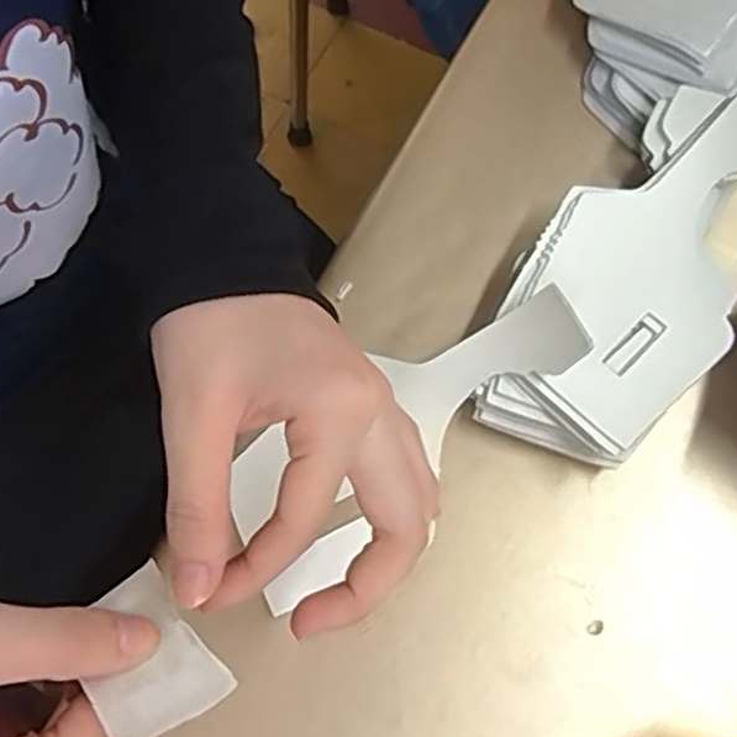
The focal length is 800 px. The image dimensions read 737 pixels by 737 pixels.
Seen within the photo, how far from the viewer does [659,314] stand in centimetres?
37.5

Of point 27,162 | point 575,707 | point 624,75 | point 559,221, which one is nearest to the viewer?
point 27,162

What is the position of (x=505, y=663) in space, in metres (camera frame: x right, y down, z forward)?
(0.058, 0.127, 0.348)

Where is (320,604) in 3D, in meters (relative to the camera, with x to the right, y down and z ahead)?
(-0.015, 0.073, 0.249)

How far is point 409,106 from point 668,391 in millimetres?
1055

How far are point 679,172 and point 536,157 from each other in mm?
75

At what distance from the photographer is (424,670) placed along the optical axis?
0.35m

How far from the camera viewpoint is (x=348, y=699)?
34.3cm

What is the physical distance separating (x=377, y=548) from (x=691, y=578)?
0.18m

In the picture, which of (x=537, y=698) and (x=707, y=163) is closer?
(x=537, y=698)

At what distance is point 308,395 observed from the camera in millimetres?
234

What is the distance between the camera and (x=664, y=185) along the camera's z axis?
0.40 m

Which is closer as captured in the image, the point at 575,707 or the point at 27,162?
the point at 27,162

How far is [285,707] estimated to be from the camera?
340mm

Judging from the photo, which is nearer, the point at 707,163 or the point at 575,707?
the point at 575,707

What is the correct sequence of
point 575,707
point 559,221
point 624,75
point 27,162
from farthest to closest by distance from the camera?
point 624,75 → point 559,221 → point 575,707 → point 27,162

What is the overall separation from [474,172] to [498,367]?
0.408 feet

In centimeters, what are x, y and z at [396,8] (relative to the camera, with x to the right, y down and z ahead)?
(4.3, -56.7, 125.0)

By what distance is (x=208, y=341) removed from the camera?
237 mm

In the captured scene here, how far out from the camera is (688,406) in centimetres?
38.4

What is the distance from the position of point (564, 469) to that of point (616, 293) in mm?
86

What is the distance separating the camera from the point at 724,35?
0.42 metres

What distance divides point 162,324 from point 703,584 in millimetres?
266
